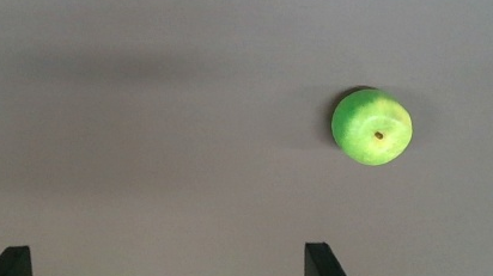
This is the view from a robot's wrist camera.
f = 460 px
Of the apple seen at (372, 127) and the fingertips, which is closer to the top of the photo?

The apple seen at (372, 127) is nearer the top of the photo than the fingertips.

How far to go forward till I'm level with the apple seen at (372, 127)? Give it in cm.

Around 31.4 centimeters forward.

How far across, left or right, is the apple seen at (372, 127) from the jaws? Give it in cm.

Maybe 19.4 centimeters to the right.

